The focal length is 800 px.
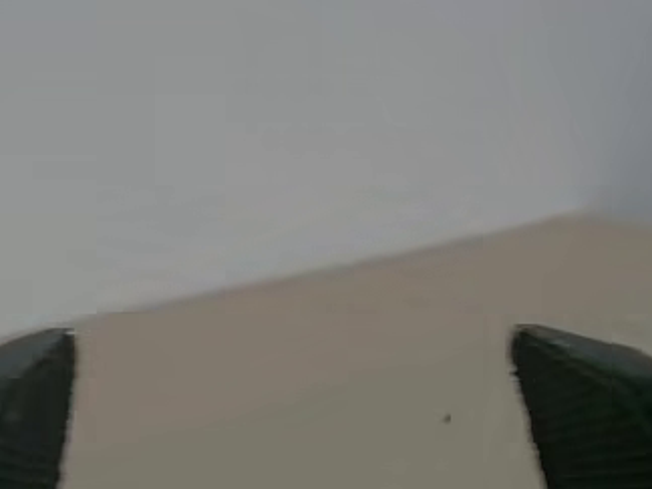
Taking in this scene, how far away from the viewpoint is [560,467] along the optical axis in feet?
0.31

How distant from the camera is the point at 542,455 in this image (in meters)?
0.10

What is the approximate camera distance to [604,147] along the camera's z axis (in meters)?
0.89

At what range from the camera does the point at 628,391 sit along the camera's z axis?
0.08 m

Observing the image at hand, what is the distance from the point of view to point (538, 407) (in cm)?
10.1

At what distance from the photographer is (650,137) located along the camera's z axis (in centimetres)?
91.9
